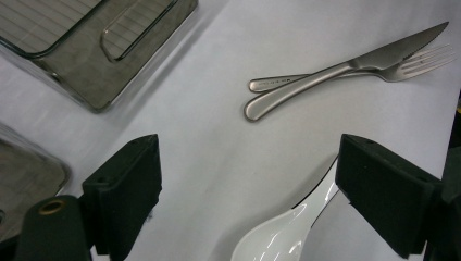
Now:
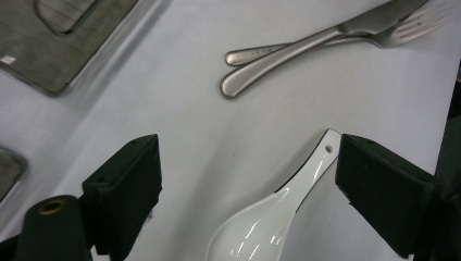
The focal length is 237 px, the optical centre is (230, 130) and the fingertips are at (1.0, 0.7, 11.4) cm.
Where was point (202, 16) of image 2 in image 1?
[229, 47]
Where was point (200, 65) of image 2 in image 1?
[226, 91]
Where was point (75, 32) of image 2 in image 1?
[123, 59]
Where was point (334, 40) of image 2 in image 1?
[346, 74]
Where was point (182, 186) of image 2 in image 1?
[207, 199]
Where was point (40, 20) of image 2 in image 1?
[101, 50]
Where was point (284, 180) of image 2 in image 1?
[300, 198]
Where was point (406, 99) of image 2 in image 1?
[410, 128]
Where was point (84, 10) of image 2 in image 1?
[132, 41]
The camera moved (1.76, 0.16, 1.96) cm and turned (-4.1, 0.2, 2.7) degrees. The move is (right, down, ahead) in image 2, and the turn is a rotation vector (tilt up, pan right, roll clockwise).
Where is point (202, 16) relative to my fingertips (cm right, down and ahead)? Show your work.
In image 1: (229, 47)
Lens distortion: small
Without the rotation = (229, 47) rotated by (4.1, -0.2, -2.7) degrees = (224, 28)
Disparity in x = 224 - 202 = 22 px
Pixels from centre = 224 - 230 = -6 px
Depth = (focal length × move right - pixels from centre × move ahead) / disparity = (237 × 1.76 - (-6) × 1.96) / 22 = (417.12 - (-11.76)) / 22 = 428.88 / 22 = 19.5 cm
Right of the camera = (x - centre x) × depth / focal length = (202 - 230) × 19.5 / 237 = -2.3 cm
Down from the camera = (y - centre y) × depth / focal length = (16 - 130) × 19.5 / 237 = -9.4 cm
Offset = (right, down, depth) - fingertips = (-2.3, -9.4, 19.5) - (1.0, 0.7, 11.4) = (-3.3, -10.1, 8.1) cm
Between the fingers? no
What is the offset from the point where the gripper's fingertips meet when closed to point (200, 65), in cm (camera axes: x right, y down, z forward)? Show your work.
In image 1: (226, 91)
Lens distortion: small
Without the rotation = (226, 91) rotated by (4.1, -0.2, -2.7) degrees = (223, 74)
Disparity in x = 223 - 200 = 23 px
Pixels from centre = 223 - 230 = -7 px
Depth = (focal length × move right - pixels from centre × move ahead) / disparity = (237 × 1.76 - (-7) × 1.96) / 23 = (417.12 - (-13.72)) / 23 = 430.84 / 23 = 18.7 cm
Right of the camera = (x - centre x) × depth / focal length = (200 - 230) × 18.7 / 237 = -2.4 cm
Down from the camera = (y - centre y) × depth / focal length = (65 - 130) × 18.7 / 237 = -5.1 cm
Offset = (right, down, depth) - fingertips = (-2.4, -5.1, 18.7) - (1.0, 0.7, 11.4) = (-3.4, -5.8, 7.3) cm
Between the fingers? no
